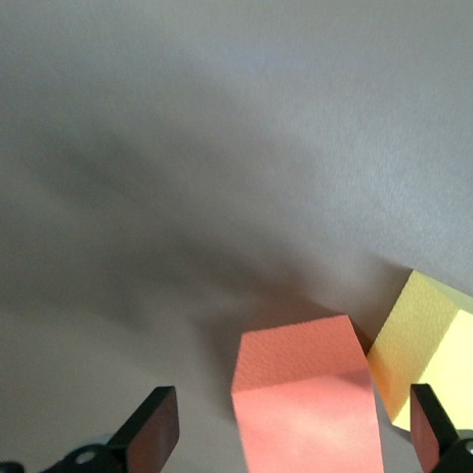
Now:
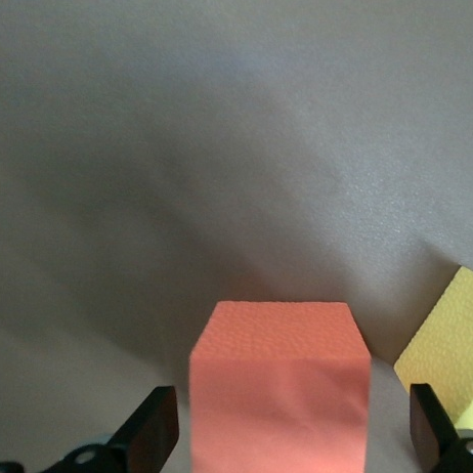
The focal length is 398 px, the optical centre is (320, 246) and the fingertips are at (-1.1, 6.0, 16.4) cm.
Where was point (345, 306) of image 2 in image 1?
[346, 319]
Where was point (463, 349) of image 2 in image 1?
[411, 343]
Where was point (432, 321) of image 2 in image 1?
[392, 319]
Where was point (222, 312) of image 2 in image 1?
[248, 345]
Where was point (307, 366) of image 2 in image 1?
[321, 383]
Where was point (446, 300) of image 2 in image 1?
[402, 300]
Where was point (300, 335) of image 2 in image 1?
[313, 355]
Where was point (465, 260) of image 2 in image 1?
[420, 259]
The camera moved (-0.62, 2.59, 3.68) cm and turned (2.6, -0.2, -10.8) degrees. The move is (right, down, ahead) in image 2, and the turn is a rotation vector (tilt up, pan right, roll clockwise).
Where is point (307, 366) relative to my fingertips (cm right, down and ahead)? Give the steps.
Same point in image 1: (321, 383)
Lens distortion: small
With the camera's turn undone = (321, 383) rotated by (-2.6, 0.2, 10.8) degrees = (295, 401)
Disparity in y = 401 − 366 = 35 px
Pixels from centre = 401 − 246 = 155 px
Depth = (focal length × move down − pixels from centre × move ahead) ÷ disparity = (398 × 2.59 − 155 × 3.68) ÷ 35 = (1030.82 − 570.4) ÷ 35 = 460.42 ÷ 35 = 13.2 cm
Right of the camera = (x − centre x) × depth ÷ focal length = (307 − 320) × 13.2 ÷ 398 = -0.4 cm
Down from the camera = (y − centre y) × depth ÷ focal length = (366 − 246) × 13.2 ÷ 398 = 4.0 cm
From the fingertips = (right, down, depth) − fingertips = (-0.4, 4.0, 13.2) − (-1.1, 6.0, 16.4) = (0.7, -2.0, -3.2) cm
Would closing now pinch that exact spot? no
